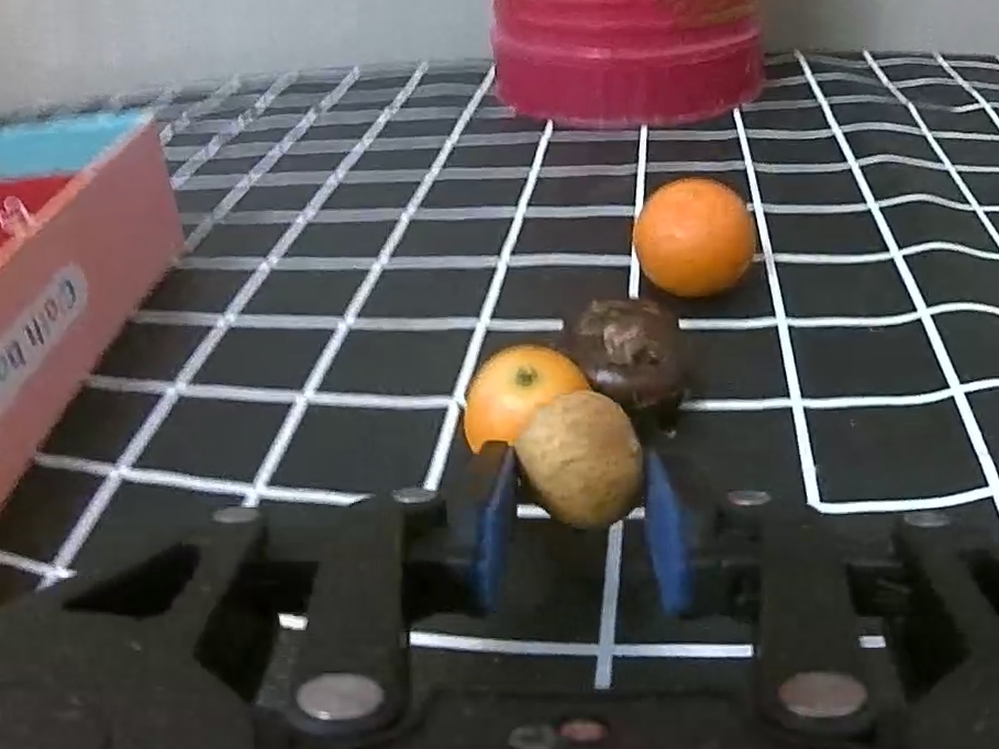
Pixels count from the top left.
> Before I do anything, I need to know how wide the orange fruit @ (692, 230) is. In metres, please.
0.037 metres
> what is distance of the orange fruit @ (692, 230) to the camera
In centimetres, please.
23.9 centimetres
